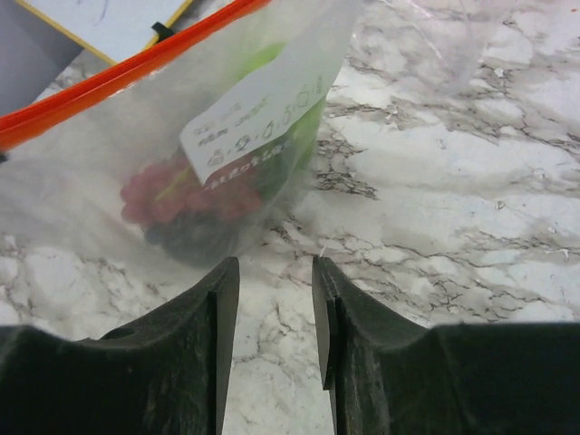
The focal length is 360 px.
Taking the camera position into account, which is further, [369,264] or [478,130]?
[478,130]

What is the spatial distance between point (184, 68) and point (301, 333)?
8.69 inches

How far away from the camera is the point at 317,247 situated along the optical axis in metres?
0.33

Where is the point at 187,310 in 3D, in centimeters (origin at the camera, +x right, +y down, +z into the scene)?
(-2.6, 2.3, 8.9)

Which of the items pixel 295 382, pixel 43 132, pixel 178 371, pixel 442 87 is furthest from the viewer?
pixel 442 87

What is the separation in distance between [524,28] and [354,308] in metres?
0.43

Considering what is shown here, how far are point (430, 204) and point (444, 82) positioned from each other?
0.14 meters

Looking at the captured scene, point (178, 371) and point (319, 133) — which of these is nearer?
point (178, 371)

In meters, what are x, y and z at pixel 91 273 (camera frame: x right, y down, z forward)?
(-0.214, 0.058, 0.380)

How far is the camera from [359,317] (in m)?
0.08

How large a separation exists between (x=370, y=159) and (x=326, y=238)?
93 mm

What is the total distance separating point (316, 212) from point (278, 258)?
0.06 meters

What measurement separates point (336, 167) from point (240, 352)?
0.644ft

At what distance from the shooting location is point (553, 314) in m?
0.26

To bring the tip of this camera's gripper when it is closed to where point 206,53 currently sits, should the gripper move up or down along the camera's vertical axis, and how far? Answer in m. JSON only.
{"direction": "up", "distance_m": 0.094}

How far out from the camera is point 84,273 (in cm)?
38.3

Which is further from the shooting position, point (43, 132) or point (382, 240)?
point (382, 240)

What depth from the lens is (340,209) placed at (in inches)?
13.27

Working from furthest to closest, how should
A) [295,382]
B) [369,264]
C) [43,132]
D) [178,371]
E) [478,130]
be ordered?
[478,130] > [369,264] > [295,382] > [43,132] > [178,371]

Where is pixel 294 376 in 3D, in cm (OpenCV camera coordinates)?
(0.3, 12.6, 28.5)

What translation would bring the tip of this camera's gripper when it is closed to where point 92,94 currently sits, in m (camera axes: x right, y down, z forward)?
(-0.072, -0.068, -0.009)

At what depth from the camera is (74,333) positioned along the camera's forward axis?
13.92 inches

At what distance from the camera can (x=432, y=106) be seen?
36.0cm

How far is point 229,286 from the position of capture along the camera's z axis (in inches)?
4.70

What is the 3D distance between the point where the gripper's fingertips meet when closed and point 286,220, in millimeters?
198

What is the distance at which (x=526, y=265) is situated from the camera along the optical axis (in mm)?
276

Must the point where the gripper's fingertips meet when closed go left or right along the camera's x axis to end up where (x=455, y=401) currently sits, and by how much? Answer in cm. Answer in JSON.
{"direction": "right", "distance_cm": 2.1}
